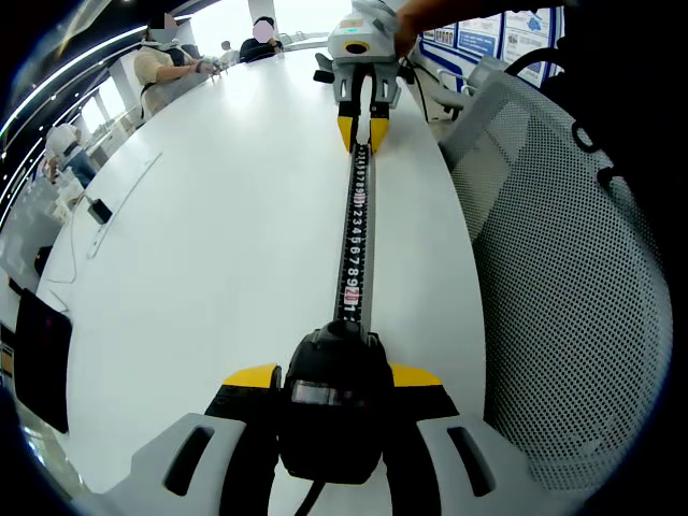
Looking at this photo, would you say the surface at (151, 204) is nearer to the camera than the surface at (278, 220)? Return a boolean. false
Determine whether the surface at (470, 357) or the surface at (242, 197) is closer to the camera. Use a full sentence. Of the two, the surface at (470, 357) and the surface at (242, 197), the one nearest the camera is the surface at (470, 357).
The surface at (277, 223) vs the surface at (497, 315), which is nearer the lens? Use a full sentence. For the surface at (277, 223) versus the surface at (497, 315), closer to the camera is the surface at (497, 315).
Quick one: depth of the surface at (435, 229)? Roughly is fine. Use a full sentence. Seen from the camera, the surface at (435, 229) lies at a depth of 21 centimetres.
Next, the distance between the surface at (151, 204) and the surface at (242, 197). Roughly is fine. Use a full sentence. Between the surface at (151, 204) and the surface at (242, 197), the distance is 20 centimetres.
